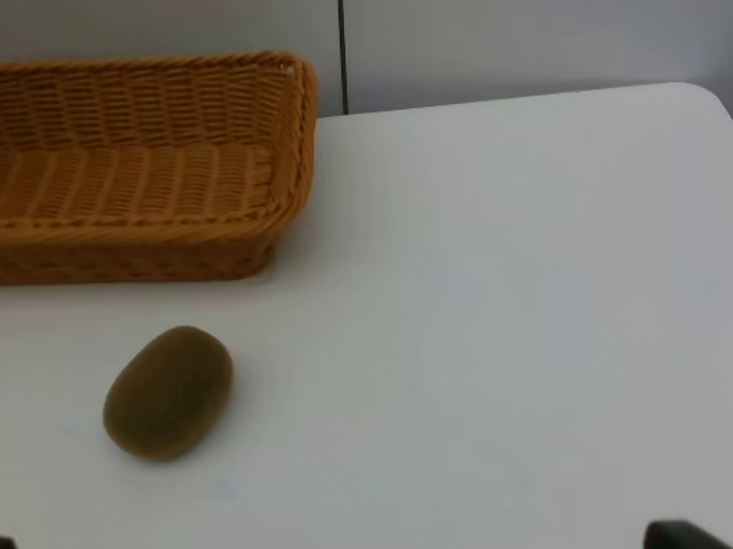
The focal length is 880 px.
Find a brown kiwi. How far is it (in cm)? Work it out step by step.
Location: (166, 393)
Edge pixels: (119, 447), (222, 344)
Apparent span = sqrt((222 - 119)^2 + (447 - 344)^2) = 146 px
True span ≈ 8.0 cm
Depth = focal length * true span / apparent span = 880 * 8.0 / 146 = 48.2 cm
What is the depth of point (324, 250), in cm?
56.9
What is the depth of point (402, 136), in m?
0.647
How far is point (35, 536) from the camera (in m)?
0.440
